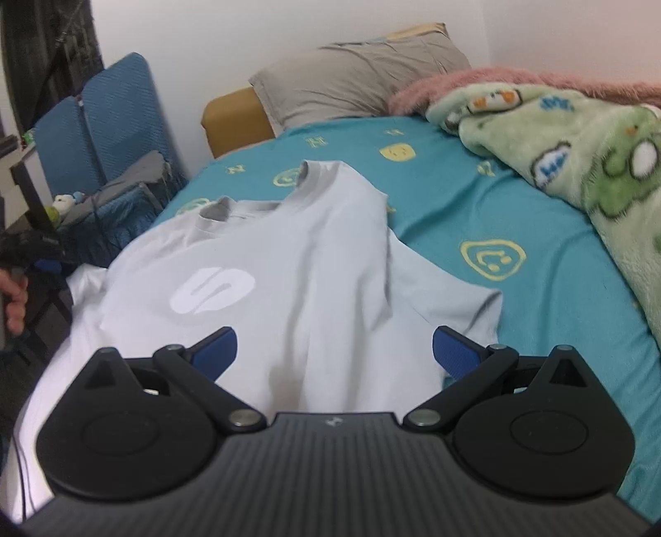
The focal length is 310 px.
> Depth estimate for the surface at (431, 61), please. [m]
approximately 0.769 m
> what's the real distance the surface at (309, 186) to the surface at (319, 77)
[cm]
approximately 57.4 cm
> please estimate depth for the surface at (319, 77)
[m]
approximately 0.781 m
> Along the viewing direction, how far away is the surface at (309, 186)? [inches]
approximately 15.6 in
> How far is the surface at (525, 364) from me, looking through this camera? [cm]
approximately 7.8 cm
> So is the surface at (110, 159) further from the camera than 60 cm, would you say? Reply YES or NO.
YES
